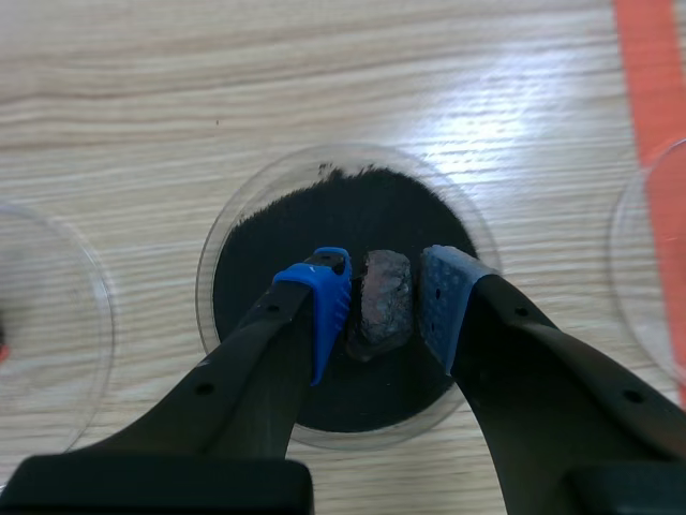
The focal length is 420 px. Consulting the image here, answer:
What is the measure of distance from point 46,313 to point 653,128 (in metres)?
0.21

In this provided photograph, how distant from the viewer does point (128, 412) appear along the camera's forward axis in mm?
132

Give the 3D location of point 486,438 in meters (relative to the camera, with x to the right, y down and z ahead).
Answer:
(0.037, 0.046, 0.111)

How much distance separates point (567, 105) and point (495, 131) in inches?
1.04

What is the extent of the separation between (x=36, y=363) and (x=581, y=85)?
0.20 m

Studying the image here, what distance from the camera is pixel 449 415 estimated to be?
0.13 metres

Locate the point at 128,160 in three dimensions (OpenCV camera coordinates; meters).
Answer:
(-0.075, -0.036, 0.143)

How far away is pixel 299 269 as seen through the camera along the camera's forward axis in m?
0.12

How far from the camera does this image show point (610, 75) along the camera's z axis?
0.469 feet

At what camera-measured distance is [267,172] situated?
0.14m

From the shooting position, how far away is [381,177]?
0.458ft

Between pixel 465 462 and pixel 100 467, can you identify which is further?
pixel 465 462

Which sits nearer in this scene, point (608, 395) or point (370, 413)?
point (608, 395)

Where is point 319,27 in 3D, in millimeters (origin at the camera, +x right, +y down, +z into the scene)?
(-9, -84, 147)

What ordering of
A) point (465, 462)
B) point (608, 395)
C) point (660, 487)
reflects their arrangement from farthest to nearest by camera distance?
point (465, 462)
point (608, 395)
point (660, 487)

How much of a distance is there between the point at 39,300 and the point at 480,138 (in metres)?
0.16

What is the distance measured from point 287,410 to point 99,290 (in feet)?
0.26

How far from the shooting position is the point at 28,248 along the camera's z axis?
0.14m

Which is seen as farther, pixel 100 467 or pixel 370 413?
pixel 370 413

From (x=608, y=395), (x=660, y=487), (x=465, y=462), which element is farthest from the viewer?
(x=465, y=462)

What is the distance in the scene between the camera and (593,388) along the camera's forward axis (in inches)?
2.91

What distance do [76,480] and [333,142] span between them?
0.12 meters

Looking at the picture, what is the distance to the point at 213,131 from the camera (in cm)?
14.3
